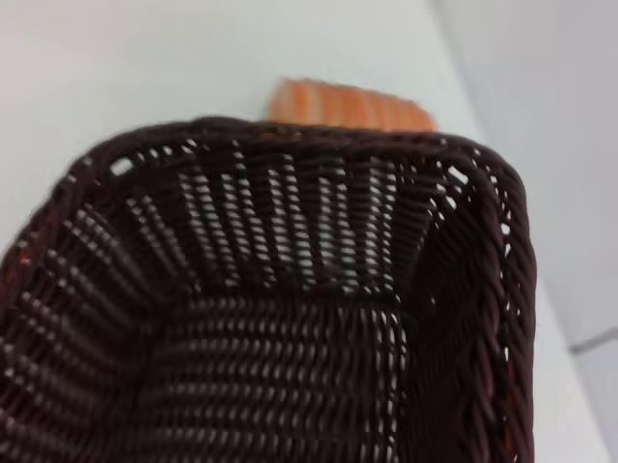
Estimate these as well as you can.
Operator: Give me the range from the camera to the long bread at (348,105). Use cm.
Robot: About 42.8cm
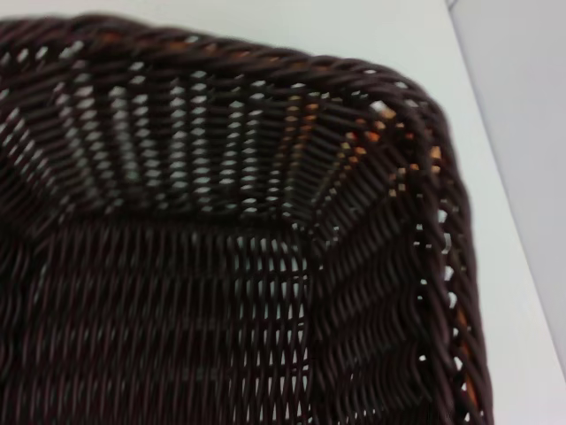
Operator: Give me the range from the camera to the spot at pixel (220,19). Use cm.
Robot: About 39.6cm
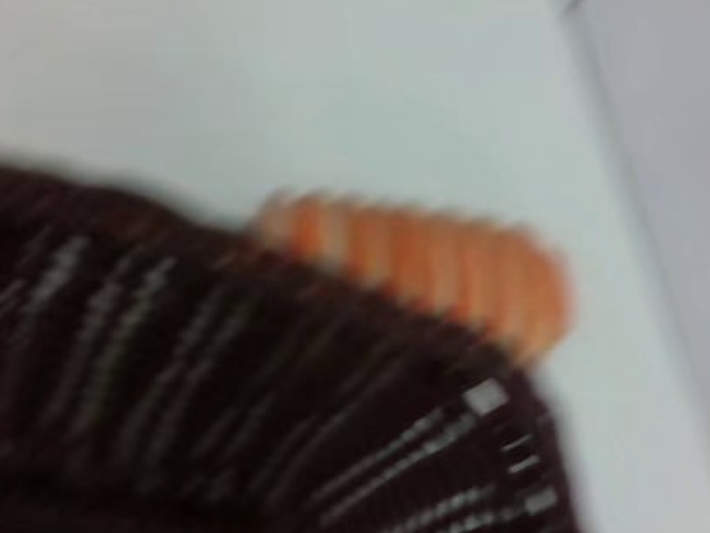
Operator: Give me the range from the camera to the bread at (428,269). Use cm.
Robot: About 38.2cm
